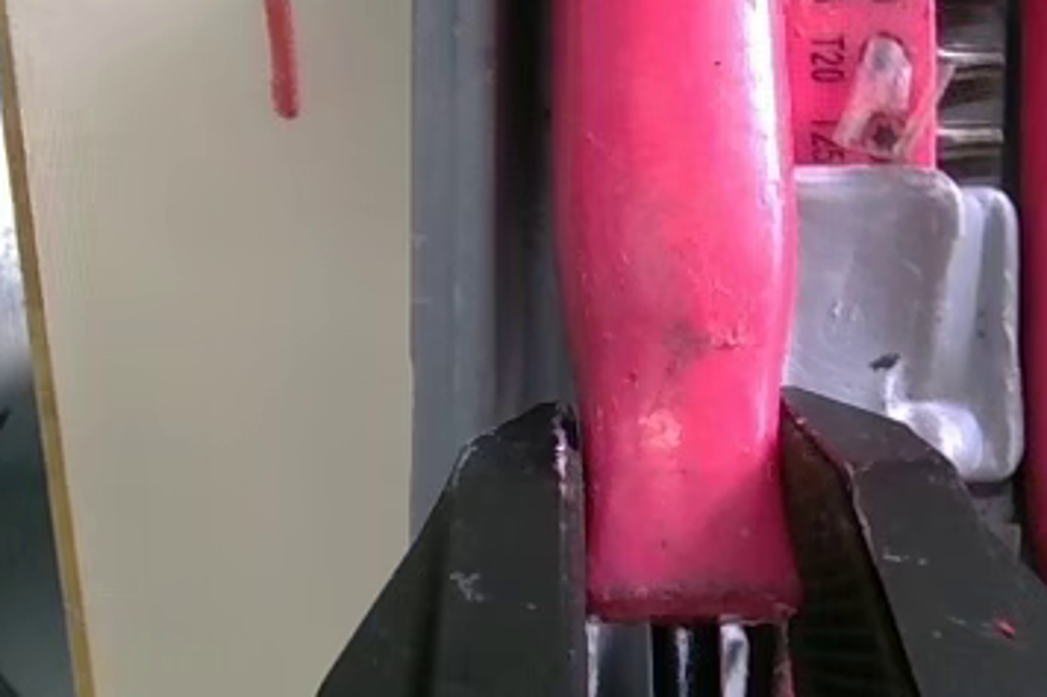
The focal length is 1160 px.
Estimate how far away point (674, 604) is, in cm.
8.6
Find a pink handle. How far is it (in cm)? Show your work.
Position in the image: (663, 80)
Opposite edges: (555, 156), (793, 151)
Apparent size = √((793 − 555)² + (156 − 151)²) = 238 px
True size ≈ 1.9 cm
Distance = focal length × true size / apparent size = 1160 × 1.9 / 238 = 9.3 cm
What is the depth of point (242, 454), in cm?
12.9
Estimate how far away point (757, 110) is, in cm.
9.1
